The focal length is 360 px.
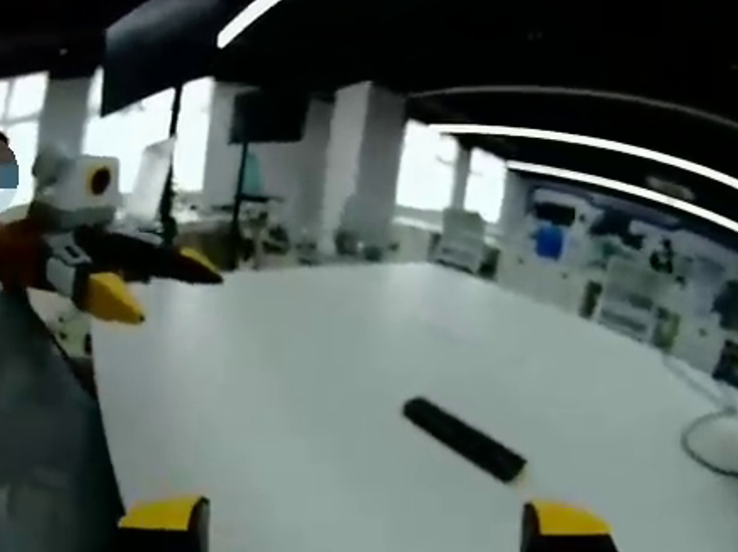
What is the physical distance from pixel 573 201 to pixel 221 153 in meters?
4.234

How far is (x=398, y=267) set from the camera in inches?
48.89

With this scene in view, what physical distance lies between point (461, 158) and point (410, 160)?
0.845 meters

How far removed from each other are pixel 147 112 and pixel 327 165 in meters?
2.293

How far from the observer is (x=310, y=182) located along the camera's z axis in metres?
4.291

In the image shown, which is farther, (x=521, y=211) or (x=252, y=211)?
(x=521, y=211)

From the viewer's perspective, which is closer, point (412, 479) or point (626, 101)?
point (412, 479)

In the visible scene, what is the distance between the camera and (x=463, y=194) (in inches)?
192.16

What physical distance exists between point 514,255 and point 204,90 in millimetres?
3605

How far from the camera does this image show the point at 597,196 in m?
3.788

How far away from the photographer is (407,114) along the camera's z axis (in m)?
4.389

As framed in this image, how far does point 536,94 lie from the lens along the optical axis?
3655 mm

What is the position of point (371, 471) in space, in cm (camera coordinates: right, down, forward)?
(0.3, 17.2, 28.5)

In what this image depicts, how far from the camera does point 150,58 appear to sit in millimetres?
738

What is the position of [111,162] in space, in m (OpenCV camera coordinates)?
(-0.217, -0.107, 0.240)

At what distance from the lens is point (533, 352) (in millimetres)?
632

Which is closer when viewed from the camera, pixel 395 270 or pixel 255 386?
pixel 255 386

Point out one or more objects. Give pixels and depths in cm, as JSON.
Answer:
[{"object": "table", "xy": [325, 403], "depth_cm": 38.3}]
